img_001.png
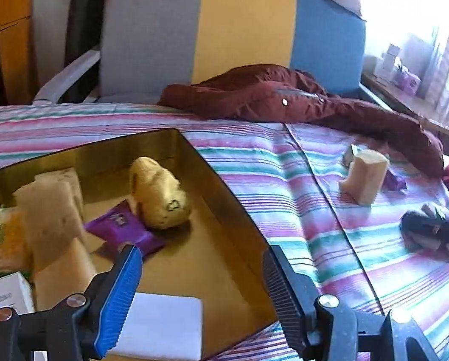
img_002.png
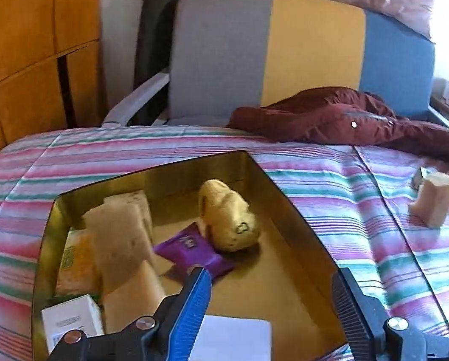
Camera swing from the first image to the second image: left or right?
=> Left
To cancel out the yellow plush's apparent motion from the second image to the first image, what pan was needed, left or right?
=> Left
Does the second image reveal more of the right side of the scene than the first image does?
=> No
